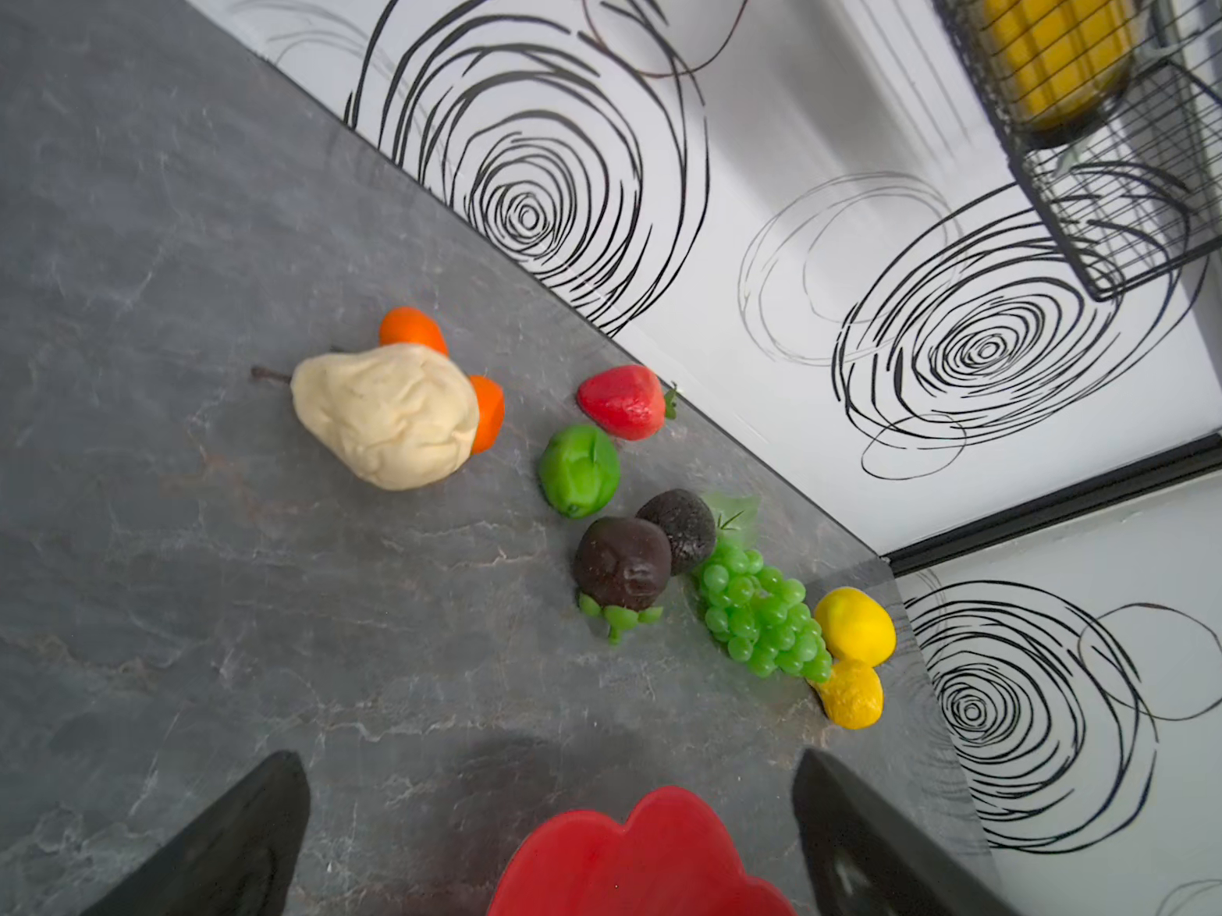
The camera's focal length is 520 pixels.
Left/right direction to push the red scalloped fruit bowl near x=596, y=878 to the cream pear-shaped fruit near x=388, y=403: left.
Toward the cream pear-shaped fruit near x=388, y=403, the red scalloped fruit bowl near x=596, y=878 must move in the image in this vertical direction: up.
